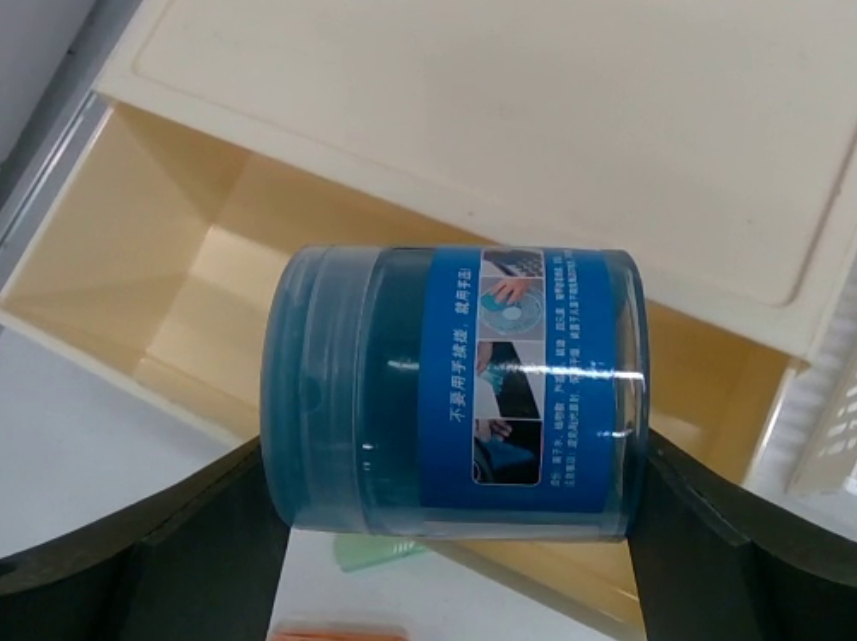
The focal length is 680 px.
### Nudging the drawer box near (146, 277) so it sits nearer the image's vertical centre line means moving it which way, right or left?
right

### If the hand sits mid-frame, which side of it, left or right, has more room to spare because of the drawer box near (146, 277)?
right

